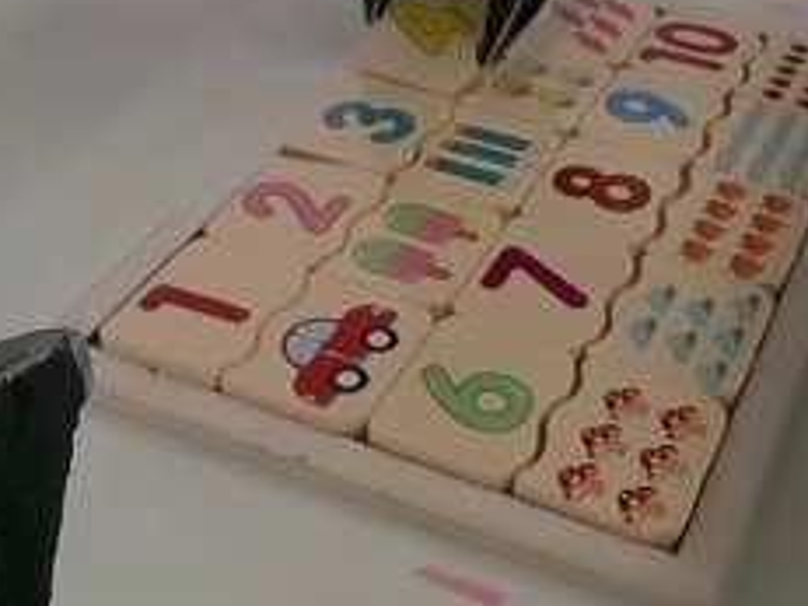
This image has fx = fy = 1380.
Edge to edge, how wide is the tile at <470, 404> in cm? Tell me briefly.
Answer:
Roughly 2.6cm.
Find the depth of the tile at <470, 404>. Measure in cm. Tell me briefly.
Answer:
24.1cm from the camera.
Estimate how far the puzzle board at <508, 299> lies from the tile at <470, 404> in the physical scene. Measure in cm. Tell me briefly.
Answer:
About 3.1cm, straight-line.
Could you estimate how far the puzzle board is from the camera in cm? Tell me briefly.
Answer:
26.5cm from the camera.
